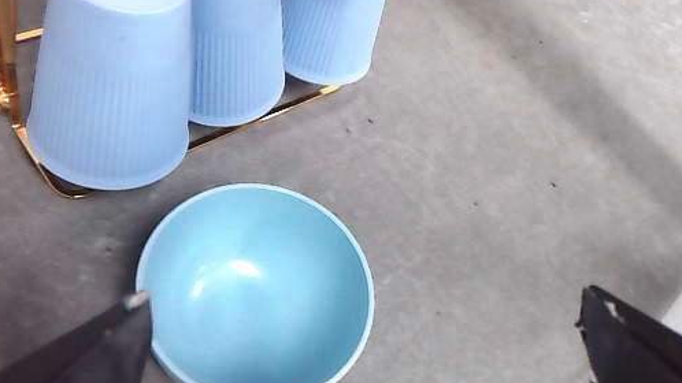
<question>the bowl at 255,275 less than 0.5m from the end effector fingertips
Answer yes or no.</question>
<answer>Yes</answer>
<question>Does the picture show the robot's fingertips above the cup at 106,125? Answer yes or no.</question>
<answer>No.</answer>
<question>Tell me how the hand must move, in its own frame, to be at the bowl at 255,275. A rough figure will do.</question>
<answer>It's 0.07m left, 0.12m down and 0.21m forward in the gripper's frame.</answer>
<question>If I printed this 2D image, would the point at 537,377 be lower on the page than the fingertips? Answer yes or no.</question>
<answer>Yes.</answer>
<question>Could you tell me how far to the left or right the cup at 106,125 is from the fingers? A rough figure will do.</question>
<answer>Close to 0.13m left.</answer>
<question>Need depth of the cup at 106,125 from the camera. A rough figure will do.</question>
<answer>0.30m.</answer>
